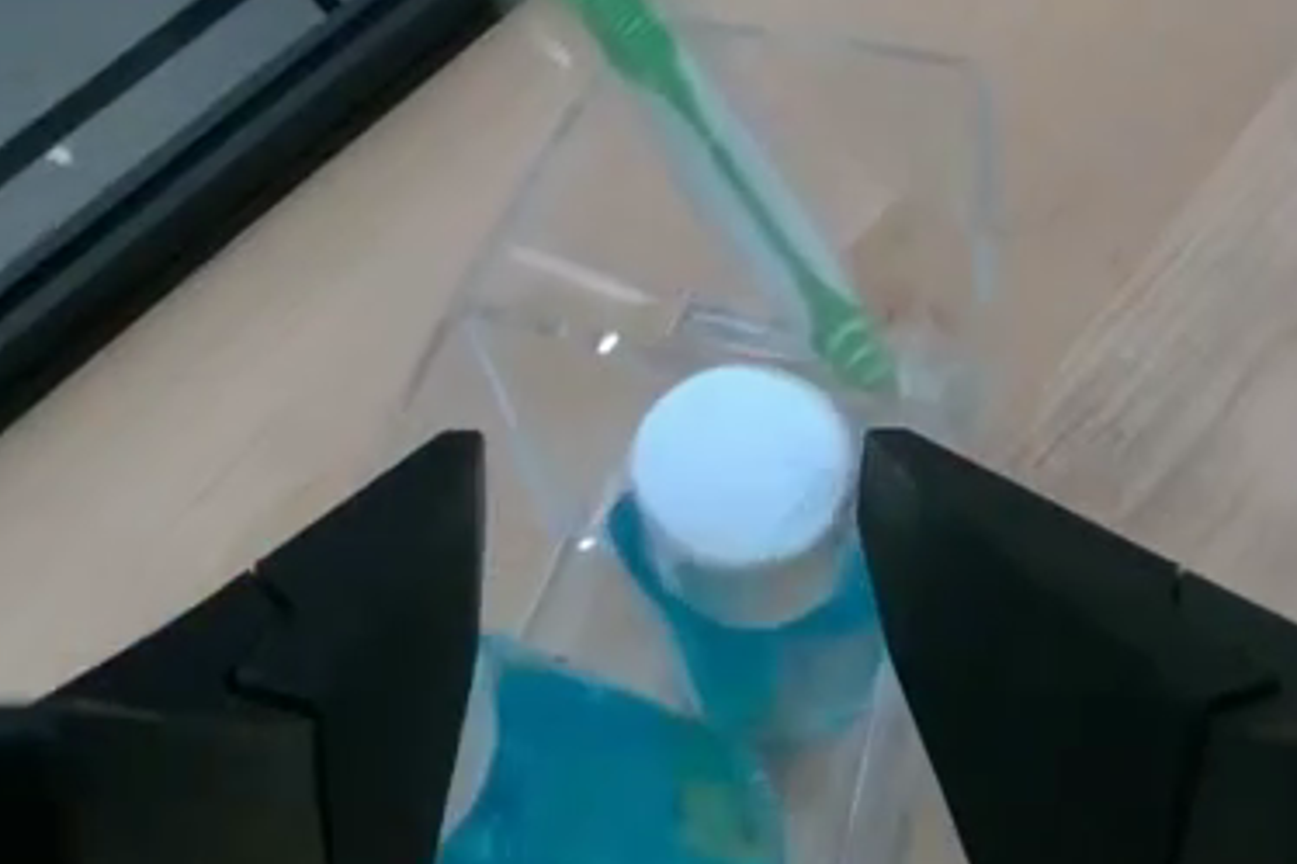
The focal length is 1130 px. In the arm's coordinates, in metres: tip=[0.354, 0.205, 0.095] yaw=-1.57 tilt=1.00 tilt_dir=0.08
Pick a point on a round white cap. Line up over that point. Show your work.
Round white cap: pixel (747, 546)
Where the gripper would land: (669, 478)
Gap right in the picture ≈ 0.007 m
Gap up in the picture ≈ -0.007 m
Picture right, in the arm's axes = (cos(yaw), sin(yaw)) = (cos(-1.57), sin(-1.57)) = (0.001, -1.000)
Picture up, in the arm's axes = (-sin(yaw), cos(yaw)) = (1.000, 0.001)
Move = gap right * picture right + gap up * picture up = 0.007 * (0.001, -1.000) + (-0.007) * (1.000, 0.001) = (-0.007, -0.007) m
Target = tip + move = (0.354, 0.205) + (-0.007, -0.007) = (0.347, 0.198) m
Distance to move = sqrt((-0.007)^2 + (-0.007)^2) = 0.010 m
Lined up before the move (within 0.02 m)? 0.010 < 0.02, so yes
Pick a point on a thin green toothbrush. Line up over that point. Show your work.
Thin green toothbrush: pixel (643, 26)
Where the gripper would land: (669, 478)
Gap right in the picture ≈ 0.000 m
Gap up in the picture ≈ 0.069 m
Picture right, in the arm's axes = (cos(yaw), sin(yaw)) = (cos(-1.57), sin(-1.57)) = (0.001, -1.000)
Picture up, in the arm's axes = (-sin(yaw), cos(yaw)) = (1.000, 0.001)
Move = gap right * picture right + gap up * picture up = 0.000 * (0.001, -1.000) + 0.069 * (1.000, 0.001) = (0.069, 0.000) m
Target = tip + move = (0.354, 0.205) + (0.069, 0.000) = (0.423, 0.205) m
Distance to move = sqrt(0.069^2 + 0.000^2) = 0.069 m
Lined up before the move (within 0.02 m)? 0.069 >= 0.02, so no
